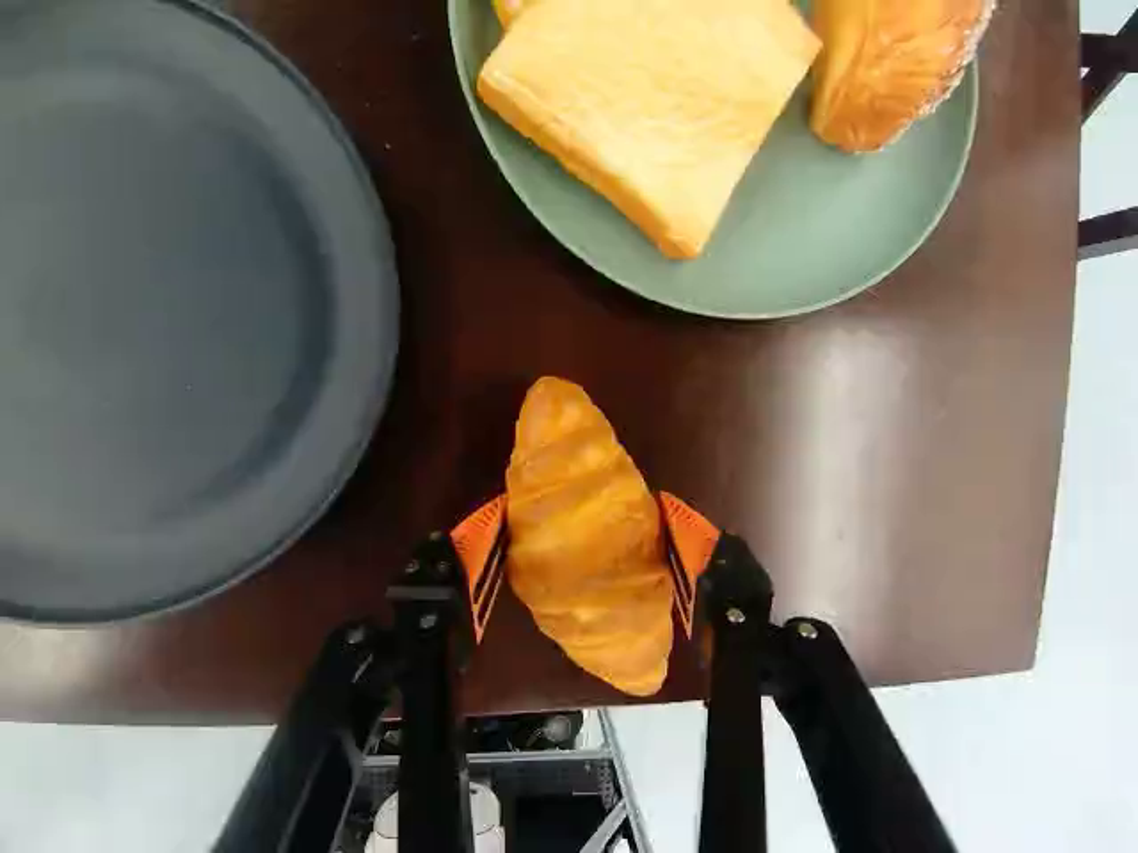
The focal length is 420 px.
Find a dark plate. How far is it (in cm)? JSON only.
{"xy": [200, 294], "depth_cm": 17.0}
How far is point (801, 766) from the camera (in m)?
1.090
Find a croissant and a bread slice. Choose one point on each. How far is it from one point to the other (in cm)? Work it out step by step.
Croissant: pixel (587, 567), depth ≈ 15.3 cm
Bread slice: pixel (653, 96), depth ≈ 16.9 cm
Difference in the image plane ≈ 18.7 cm
Depth difference = 16.9 - 15.3 = 1.6 cm
Distance = √(difference in the image plane² + depth difference²) = √(18.7² + 1.6²) = 18.8 cm
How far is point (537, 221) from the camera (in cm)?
19.5
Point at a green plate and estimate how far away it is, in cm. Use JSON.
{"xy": [820, 223], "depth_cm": 21.0}
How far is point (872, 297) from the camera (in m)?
0.223
